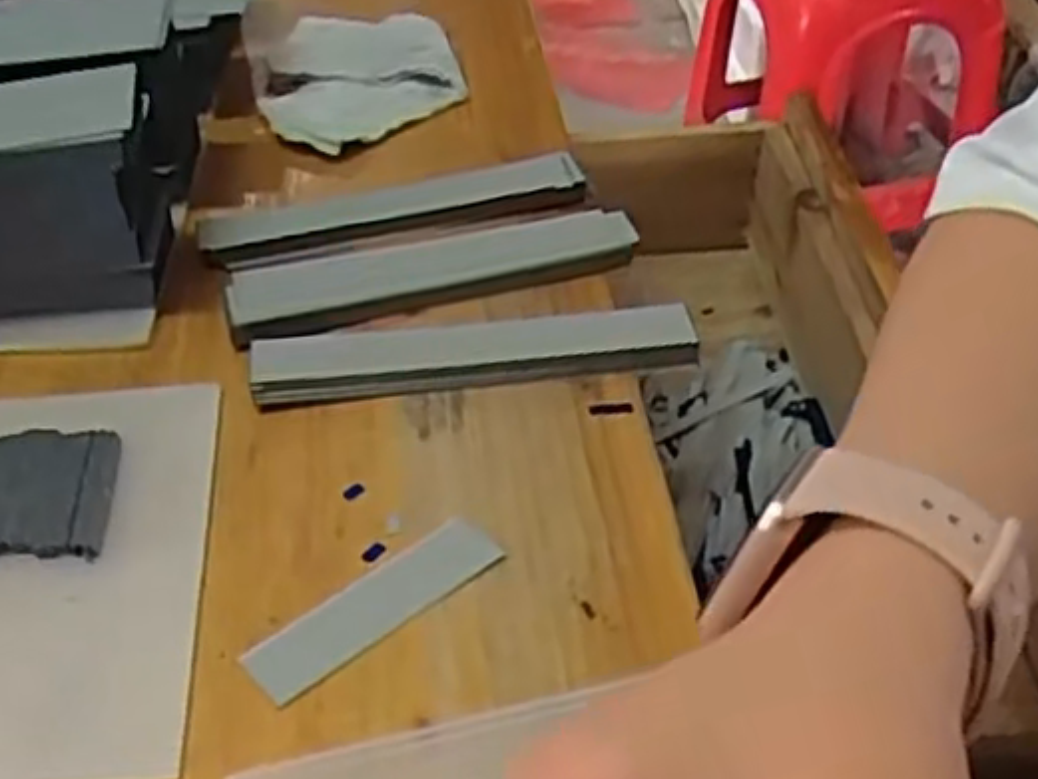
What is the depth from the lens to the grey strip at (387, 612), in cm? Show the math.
Opposite edges: (257, 683), (485, 532)
Actual span across the view ≈ 8.0 cm
Span in pixels = √((485 − 257)² + (683 − 532)²) = 273 px
Focal length ≈ 1210 px
Distance = focal length × actual span ÷ span in pixels = 1210 × 8.0 ÷ 273 = 35.5 cm
